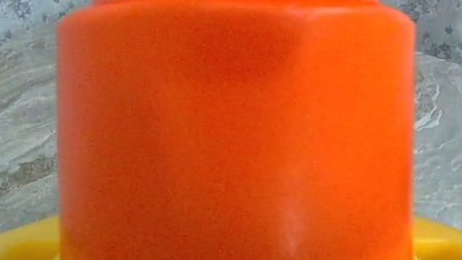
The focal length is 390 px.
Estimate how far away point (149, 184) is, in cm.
4.8
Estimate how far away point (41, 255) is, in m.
0.069
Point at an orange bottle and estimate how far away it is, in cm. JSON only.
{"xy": [237, 64], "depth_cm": 4.5}
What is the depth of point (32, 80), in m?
0.462
